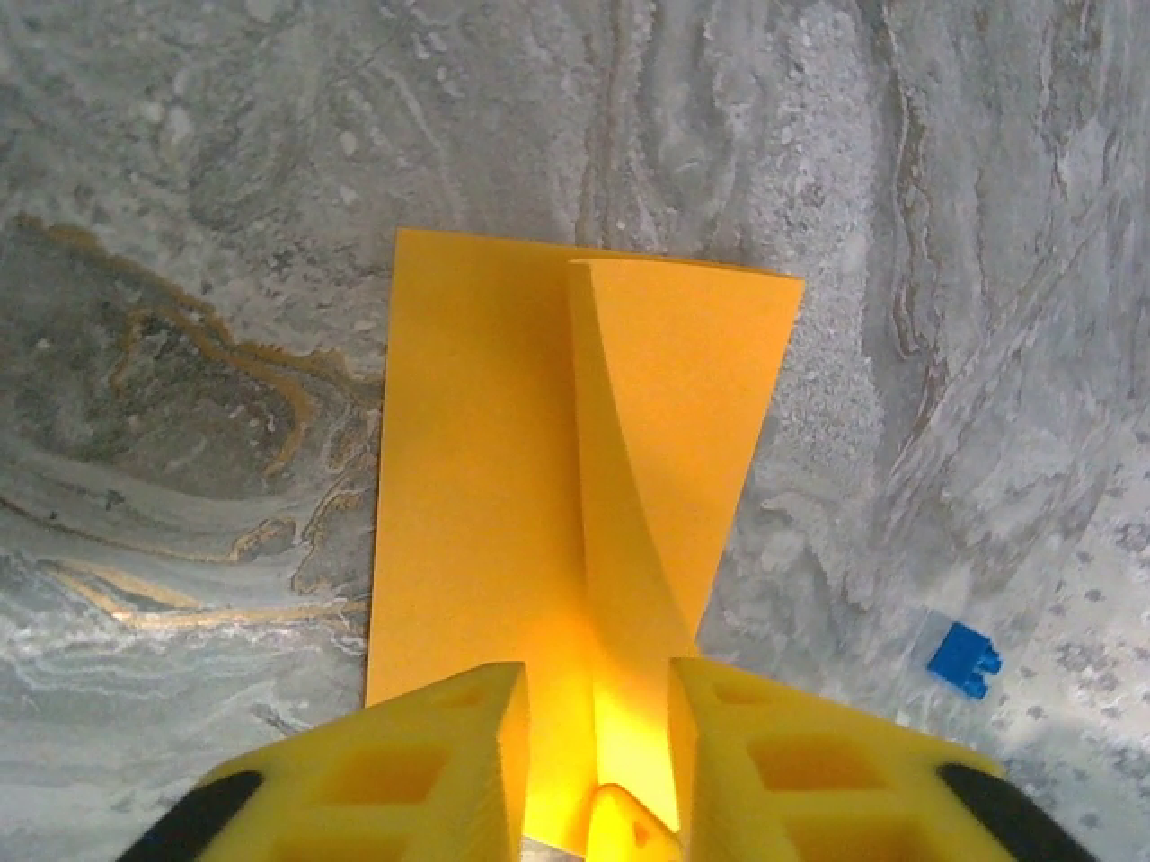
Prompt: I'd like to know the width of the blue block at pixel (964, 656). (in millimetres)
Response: 31

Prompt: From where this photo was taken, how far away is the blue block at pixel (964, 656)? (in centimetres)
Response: 37.4

